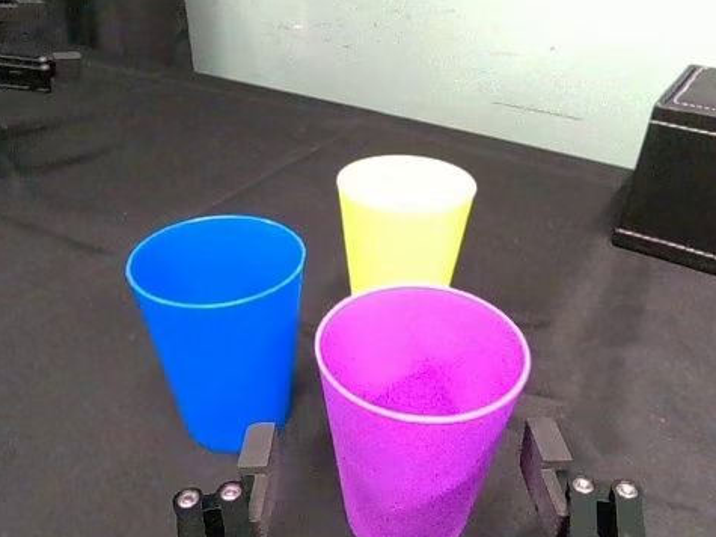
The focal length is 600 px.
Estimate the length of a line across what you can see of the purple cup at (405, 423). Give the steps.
Real size ≈ 5.4 cm
Edges: (333, 437), (514, 403)
Size in pixels = √((514 - 333)² + (437 - 403)²) = 184 px
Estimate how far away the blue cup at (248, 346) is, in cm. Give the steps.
Real size ≈ 8.9 cm
Edges: (199, 219), (279, 424)
Size in pixels = √((279 - 199)² + (424 - 219)²) = 220 px
Distance from the camera = focal length × real size / size in pixels = 600 × 8.9 / 220 = 24.3 cm
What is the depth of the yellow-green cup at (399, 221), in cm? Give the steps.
Real size ≈ 5.7 cm
Edges: (342, 227), (468, 214)
Size in pixels = √((468 - 342)² + (227 - 214)²) = 127 px
Distance from the camera = focal length × real size / size in pixels = 600 × 5.7 / 127 = 26.9 cm
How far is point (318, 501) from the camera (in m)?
0.225
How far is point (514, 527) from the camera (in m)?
0.219
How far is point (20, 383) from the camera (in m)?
0.271
